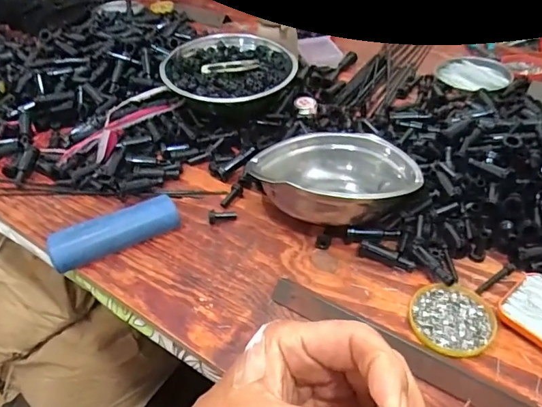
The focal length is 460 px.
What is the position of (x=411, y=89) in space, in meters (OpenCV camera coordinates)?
(0.260, -0.210, 0.861)

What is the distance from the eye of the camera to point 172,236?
0.610 metres

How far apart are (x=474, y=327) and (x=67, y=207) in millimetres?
558

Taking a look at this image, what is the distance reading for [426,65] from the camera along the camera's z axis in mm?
944

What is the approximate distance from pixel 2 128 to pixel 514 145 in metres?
0.804

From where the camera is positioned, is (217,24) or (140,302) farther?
(217,24)

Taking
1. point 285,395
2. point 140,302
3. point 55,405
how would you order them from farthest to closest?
point 55,405
point 140,302
point 285,395

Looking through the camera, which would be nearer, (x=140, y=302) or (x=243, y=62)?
(x=140, y=302)

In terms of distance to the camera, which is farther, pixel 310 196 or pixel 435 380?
pixel 310 196

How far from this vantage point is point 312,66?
0.945 meters

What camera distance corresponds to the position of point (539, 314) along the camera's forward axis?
1.570ft

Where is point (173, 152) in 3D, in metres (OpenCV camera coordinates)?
(-0.155, -0.081, 0.729)

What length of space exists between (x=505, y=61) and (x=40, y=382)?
3.998ft

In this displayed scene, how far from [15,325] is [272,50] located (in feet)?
2.447

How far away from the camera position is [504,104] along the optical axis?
2.634 ft

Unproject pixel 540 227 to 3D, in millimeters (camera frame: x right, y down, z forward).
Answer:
(329, 29, 569)

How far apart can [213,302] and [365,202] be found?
0.711 feet

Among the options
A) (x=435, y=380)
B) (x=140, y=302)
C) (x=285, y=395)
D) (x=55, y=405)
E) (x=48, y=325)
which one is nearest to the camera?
(x=285, y=395)

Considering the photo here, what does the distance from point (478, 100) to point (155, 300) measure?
63.9cm

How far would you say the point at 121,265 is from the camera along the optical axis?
0.576 m

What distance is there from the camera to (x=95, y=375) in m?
1.031

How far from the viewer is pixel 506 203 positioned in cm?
56.5

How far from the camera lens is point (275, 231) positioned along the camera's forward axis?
615 millimetres
